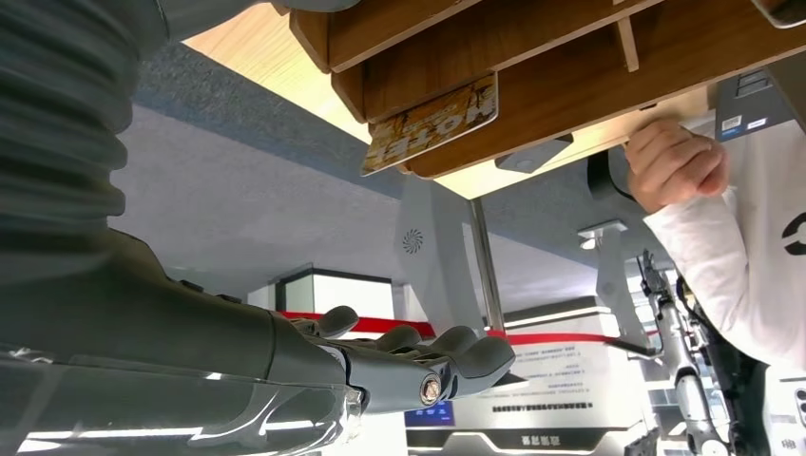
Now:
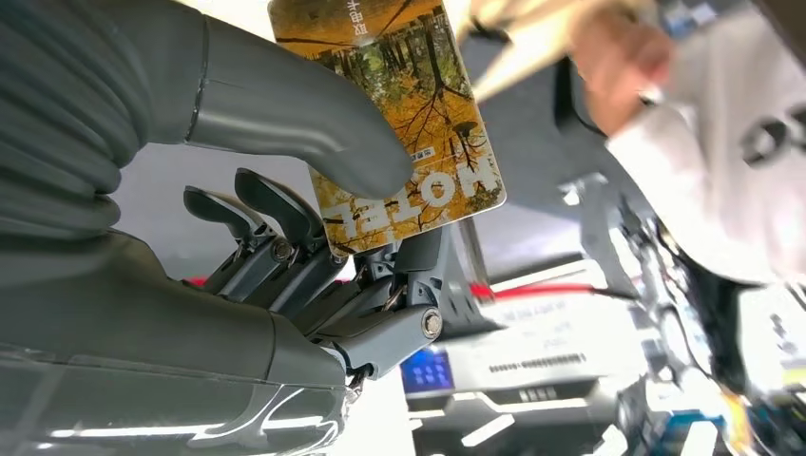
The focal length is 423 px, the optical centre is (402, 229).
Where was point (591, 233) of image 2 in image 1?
[608, 281]
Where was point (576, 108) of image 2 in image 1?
[611, 174]
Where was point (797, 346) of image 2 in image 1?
out of view
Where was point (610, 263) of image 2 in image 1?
[625, 313]
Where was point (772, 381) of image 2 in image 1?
out of view
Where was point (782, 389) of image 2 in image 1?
out of view
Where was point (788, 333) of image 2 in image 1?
out of view
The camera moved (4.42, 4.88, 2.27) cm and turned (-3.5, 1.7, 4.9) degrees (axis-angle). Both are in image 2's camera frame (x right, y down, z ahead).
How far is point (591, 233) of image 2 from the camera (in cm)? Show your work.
In image 1: (608, 281)
Lens distortion: small
Corrected for the turn = (608, 281) rotated by (3.5, -1.7, -4.9) degrees = (594, 238)
Shift in y = 238 - 233 = 5 px, too small to triangulate
Depth by eye ≈ 350.5 cm
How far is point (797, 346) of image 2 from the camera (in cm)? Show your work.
In image 1: out of view, so can't triangulate
Depth by eye ≈ 150.6 cm
